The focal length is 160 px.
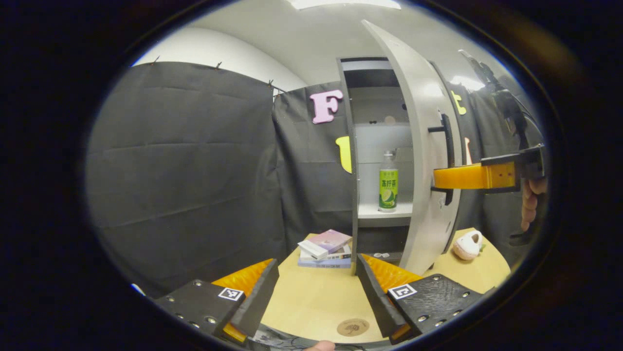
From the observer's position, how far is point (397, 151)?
69.6 centimetres

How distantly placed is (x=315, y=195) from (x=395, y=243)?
75.2 centimetres

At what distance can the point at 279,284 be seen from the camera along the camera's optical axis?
0.528 m

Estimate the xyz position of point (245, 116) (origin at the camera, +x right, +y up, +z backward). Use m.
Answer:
(-0.510, 0.531, -1.046)

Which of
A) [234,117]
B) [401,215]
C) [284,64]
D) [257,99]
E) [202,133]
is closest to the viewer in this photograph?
[401,215]

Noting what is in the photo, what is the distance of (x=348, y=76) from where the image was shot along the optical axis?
52.7cm

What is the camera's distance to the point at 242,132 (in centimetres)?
102.4

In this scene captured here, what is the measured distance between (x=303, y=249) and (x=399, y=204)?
0.532m

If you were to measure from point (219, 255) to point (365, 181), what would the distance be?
3.430ft

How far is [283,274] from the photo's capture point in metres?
0.613

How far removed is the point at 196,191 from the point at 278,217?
0.700 meters

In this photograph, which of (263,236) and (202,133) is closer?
(202,133)

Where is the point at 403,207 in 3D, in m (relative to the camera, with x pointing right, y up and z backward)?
(0.348, -0.132, -0.504)

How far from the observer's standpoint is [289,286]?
1.703 ft

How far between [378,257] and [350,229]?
0.632 meters

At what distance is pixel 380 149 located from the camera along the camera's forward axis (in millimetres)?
728

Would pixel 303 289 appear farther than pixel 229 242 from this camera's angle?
No

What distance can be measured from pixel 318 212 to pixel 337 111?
3.127 feet

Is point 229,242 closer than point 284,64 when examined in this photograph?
Yes

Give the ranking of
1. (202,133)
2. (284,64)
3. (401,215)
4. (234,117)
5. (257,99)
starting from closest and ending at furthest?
(401,215)
(202,133)
(234,117)
(257,99)
(284,64)

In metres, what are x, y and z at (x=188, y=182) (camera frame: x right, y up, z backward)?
(-0.692, -0.031, -0.672)

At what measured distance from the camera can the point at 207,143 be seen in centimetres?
78.6

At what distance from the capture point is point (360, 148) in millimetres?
761
